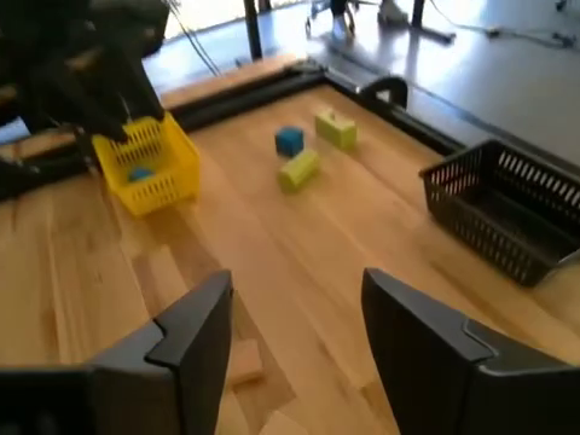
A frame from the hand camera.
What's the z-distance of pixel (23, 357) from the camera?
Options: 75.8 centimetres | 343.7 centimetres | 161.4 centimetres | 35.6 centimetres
35.6 centimetres
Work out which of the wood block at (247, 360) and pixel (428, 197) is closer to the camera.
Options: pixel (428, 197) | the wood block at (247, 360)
the wood block at (247, 360)
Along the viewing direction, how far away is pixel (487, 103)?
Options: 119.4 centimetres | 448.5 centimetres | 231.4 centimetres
231.4 centimetres
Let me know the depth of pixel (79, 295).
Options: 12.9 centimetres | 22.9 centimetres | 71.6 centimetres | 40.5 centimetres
40.5 centimetres
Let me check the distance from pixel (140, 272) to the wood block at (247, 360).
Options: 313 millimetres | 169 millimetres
169 millimetres
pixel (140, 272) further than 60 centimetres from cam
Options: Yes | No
No
